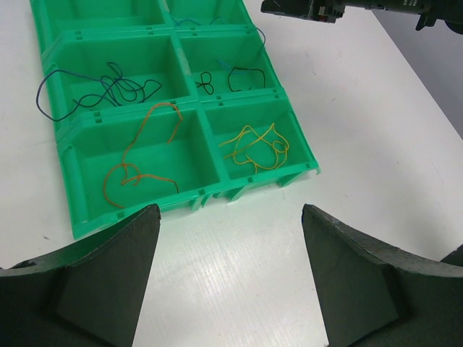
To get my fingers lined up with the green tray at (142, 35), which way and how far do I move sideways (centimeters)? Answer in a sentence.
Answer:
Lining my fingers up with the green tray at (142, 35) takes a sideways move of 12.1 centimeters left.
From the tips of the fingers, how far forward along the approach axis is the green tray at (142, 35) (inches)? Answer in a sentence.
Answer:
The green tray at (142, 35) lies ahead of the gripper tips, along the gripper axis, by 12.0 inches.
